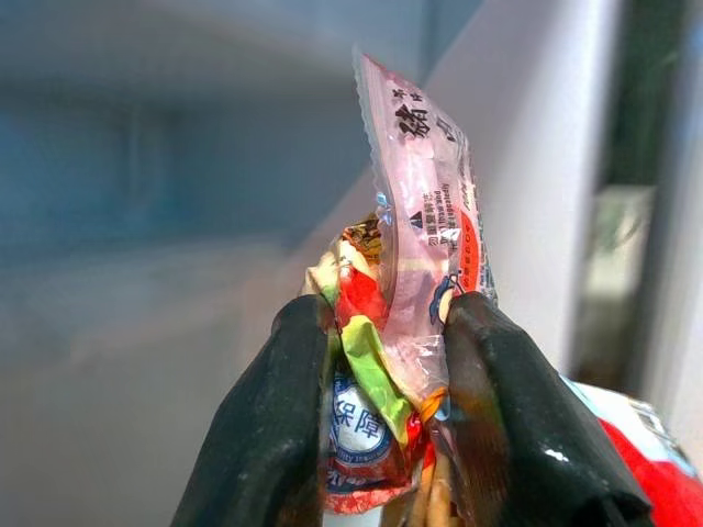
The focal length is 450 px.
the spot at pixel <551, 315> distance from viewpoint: 263mm.
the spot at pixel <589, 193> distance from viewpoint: 247mm.
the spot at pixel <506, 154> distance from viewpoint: 261mm.
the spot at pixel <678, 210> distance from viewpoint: 225mm.
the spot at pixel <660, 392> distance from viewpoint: 234mm.
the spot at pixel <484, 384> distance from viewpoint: 70mm.
